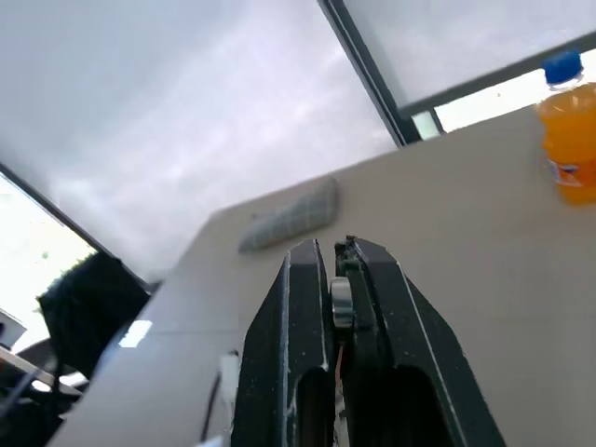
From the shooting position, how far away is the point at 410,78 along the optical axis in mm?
769

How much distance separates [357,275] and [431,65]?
77.7 cm

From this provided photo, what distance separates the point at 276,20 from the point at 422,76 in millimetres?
331

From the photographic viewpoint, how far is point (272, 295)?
7.5 centimetres

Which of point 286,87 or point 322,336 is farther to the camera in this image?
point 286,87

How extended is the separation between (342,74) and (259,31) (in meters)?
0.206

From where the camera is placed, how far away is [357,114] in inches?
34.68

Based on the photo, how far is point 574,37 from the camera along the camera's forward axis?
606 millimetres

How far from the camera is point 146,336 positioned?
0.749 meters

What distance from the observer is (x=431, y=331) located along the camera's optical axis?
6.5cm

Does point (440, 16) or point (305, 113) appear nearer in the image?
point (440, 16)

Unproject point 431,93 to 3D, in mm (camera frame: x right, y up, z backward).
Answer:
(289, 271, -770)

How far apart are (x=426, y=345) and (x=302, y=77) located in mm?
880

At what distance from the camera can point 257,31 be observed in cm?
80.8

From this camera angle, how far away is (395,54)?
2.449 feet

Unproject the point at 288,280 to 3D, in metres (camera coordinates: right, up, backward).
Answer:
(-0.001, -0.012, -0.074)

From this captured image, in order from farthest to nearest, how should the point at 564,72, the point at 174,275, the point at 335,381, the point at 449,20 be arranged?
the point at 174,275 > the point at 449,20 > the point at 564,72 > the point at 335,381

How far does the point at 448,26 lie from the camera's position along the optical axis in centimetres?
67.4

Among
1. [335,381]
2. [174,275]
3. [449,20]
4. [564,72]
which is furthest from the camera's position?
[174,275]

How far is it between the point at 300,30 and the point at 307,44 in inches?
1.29

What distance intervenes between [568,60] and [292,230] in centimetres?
44.7

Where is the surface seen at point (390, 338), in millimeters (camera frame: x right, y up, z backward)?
(16, -20, -61)

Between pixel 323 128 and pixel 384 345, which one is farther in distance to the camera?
pixel 323 128
